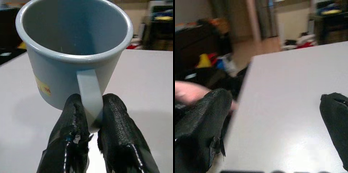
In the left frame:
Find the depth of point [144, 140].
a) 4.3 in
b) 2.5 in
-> b)
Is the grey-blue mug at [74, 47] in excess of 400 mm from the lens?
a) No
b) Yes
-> a)
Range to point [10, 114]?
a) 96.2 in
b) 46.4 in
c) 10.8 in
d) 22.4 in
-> c)
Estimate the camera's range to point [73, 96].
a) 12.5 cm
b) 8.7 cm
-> b)
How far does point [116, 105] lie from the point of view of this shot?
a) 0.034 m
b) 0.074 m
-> b)
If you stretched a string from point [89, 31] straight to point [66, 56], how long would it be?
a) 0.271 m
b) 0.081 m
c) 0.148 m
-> b)
